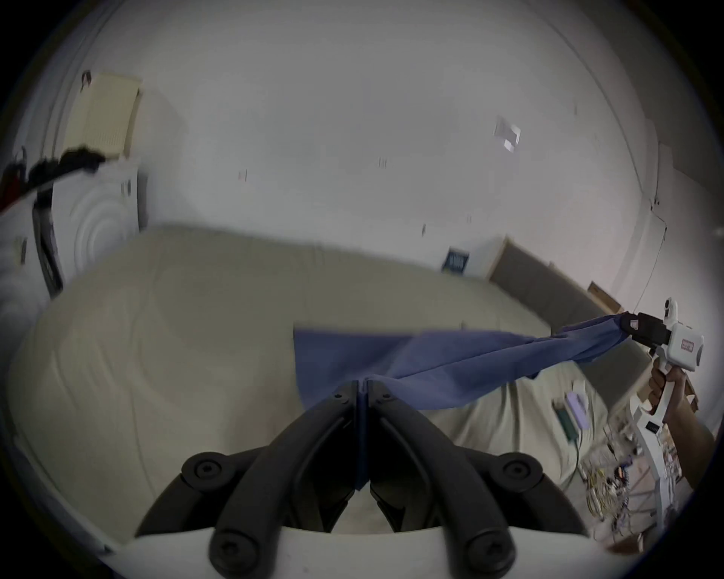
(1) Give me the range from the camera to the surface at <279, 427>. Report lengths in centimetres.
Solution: About 22.2cm from the camera.
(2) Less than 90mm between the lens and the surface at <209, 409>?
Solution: no
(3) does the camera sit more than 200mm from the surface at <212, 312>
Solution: yes
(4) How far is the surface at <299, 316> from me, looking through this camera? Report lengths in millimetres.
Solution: Its depth is about 392mm.
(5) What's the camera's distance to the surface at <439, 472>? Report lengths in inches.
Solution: Roughly 1.7in.
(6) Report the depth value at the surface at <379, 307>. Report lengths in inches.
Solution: Looks like 19.0in.
